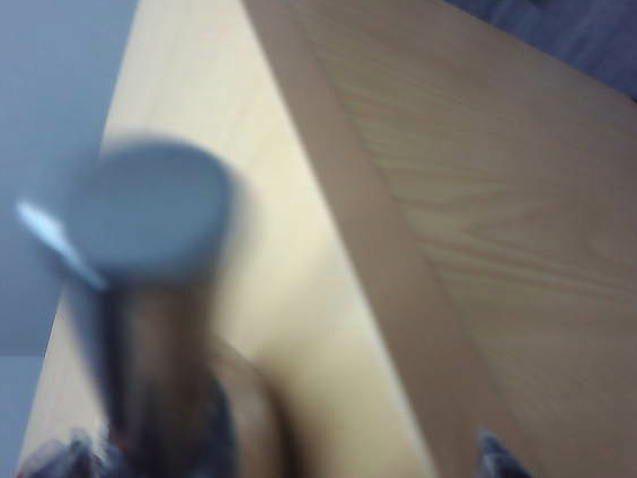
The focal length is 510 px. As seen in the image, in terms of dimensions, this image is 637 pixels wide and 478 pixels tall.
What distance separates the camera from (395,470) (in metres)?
0.125

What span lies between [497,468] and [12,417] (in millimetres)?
1138

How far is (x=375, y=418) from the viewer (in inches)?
5.24

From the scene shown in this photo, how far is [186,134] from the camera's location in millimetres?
318

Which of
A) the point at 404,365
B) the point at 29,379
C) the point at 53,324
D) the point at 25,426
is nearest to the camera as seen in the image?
the point at 404,365

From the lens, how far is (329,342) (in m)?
0.155

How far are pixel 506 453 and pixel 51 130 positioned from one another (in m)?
0.631

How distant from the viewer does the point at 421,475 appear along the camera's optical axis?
118mm

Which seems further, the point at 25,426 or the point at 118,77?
the point at 25,426

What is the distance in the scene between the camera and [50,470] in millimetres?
85

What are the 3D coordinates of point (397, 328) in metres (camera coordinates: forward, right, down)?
(0.137, 0.021, 0.024)

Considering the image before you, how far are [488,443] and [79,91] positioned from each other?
597 mm

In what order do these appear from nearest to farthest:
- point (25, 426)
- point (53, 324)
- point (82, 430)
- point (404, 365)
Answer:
point (404, 365) < point (82, 430) < point (53, 324) < point (25, 426)

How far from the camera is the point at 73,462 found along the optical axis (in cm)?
8.7

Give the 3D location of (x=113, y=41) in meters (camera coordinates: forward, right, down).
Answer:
(0.544, -0.212, -0.205)

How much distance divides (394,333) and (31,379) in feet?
3.244

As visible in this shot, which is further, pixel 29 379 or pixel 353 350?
pixel 29 379

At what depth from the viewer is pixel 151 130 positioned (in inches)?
15.89

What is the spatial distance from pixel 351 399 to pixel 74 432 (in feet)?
1.808

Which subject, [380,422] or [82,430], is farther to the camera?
[82,430]

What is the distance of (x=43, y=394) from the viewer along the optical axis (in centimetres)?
91.7

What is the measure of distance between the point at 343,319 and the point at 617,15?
3.033 feet

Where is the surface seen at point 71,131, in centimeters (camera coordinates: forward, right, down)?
(60.4, -28.4, -12.4)
